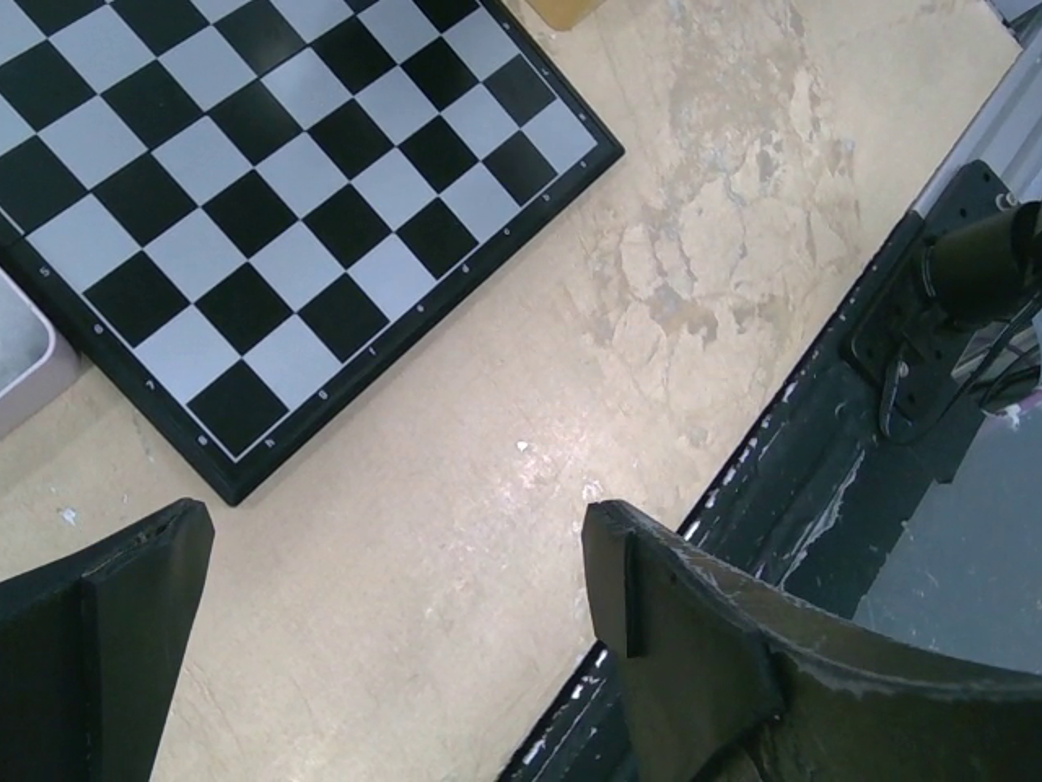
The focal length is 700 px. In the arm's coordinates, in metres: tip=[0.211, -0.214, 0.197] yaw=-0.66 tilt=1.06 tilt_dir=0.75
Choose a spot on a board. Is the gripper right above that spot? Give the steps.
Board: at (251, 175)
Spot straight below the gripper: (309, 529)
Error right in the image ≈ -0.036 m
Error up in the image ≈ 0.159 m
Image right, in the arm's axes = (cos(yaw), sin(yaw)) = (cos(-0.66), sin(-0.66)) = (0.790, -0.613)
Image up, in the arm's axes = (-sin(yaw), cos(yaw)) = (0.613, 0.790)
Move = error right * image right + error up * image up = -0.036 * (0.790, -0.613) + 0.159 * (0.613, 0.790) = (0.069, 0.148) m
Target = tip + move = (0.211, -0.214) + (0.069, 0.148) = (0.280, -0.066) m
Distance to move = sqrt(0.069^2 + 0.148^2) = 0.163 m
Lined up (within 0.02 m)? 0.163 >= 0.02, so no
